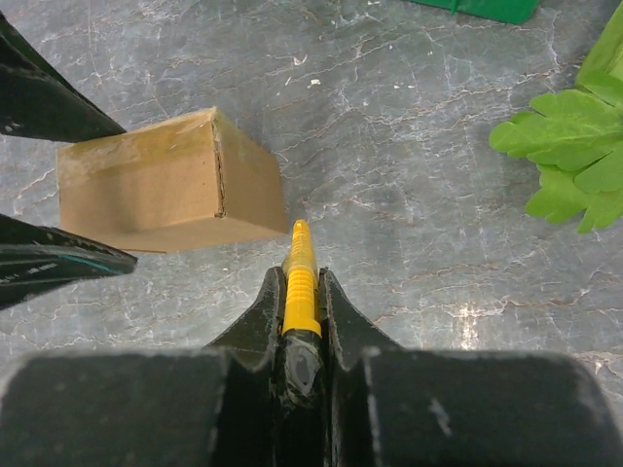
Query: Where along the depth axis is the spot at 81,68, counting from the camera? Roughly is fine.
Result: 37 cm
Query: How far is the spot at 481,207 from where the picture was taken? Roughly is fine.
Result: 26 cm
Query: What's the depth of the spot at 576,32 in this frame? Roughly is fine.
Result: 26 cm
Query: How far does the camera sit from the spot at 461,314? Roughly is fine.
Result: 26 cm
